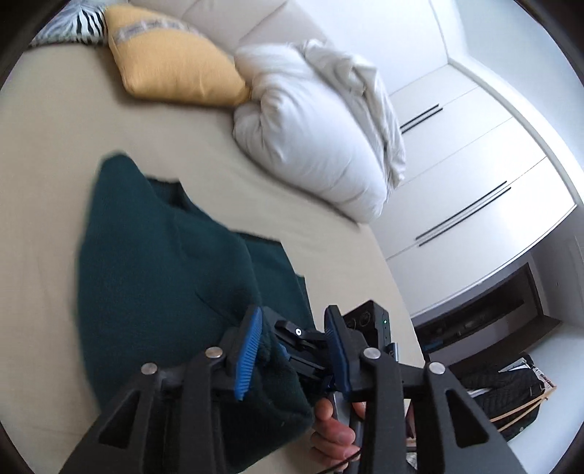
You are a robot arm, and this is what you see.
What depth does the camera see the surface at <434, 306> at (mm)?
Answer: 1347 mm
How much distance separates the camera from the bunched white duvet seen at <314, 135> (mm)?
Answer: 392 mm
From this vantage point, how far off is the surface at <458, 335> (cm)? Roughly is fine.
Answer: 329 cm
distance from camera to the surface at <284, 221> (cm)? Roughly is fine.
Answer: 42 cm
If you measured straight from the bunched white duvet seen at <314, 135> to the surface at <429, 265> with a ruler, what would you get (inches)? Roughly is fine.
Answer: 57 in
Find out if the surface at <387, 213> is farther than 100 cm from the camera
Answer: yes
